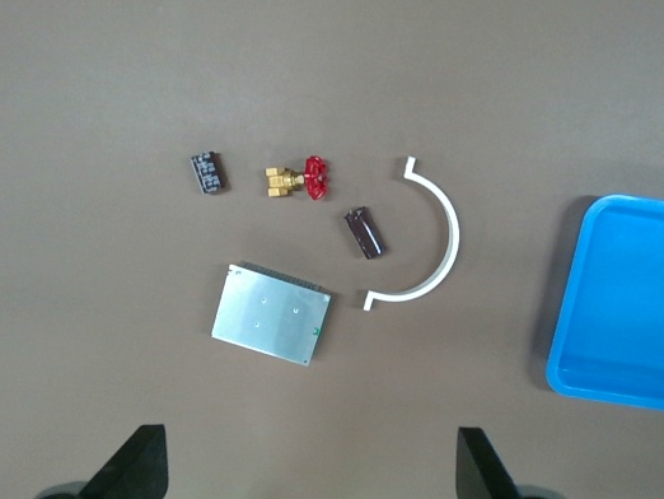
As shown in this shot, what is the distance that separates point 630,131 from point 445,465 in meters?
0.50

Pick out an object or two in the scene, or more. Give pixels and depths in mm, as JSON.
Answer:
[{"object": "capacitor", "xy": [366, 232], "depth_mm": 613}]

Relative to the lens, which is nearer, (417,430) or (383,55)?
(383,55)

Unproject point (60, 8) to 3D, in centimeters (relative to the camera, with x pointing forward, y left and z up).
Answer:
(60.5, 32.6, 28.9)

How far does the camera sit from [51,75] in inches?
24.34

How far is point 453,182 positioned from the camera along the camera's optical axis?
618 millimetres

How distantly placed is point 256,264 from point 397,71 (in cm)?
29.7

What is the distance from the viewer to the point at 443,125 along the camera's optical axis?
0.61 metres

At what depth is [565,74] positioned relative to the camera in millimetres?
591

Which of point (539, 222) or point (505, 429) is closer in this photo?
point (539, 222)

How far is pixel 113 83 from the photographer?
616mm

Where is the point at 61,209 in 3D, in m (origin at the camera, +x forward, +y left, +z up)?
(0.645, 0.350, 0.051)

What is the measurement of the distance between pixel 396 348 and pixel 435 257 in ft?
0.43

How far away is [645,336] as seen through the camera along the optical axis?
635 millimetres

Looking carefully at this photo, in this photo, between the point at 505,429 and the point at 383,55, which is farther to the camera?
the point at 505,429

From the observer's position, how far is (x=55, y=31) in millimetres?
609

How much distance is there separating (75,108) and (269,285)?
12.87 inches

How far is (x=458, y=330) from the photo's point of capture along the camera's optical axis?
64.8 cm
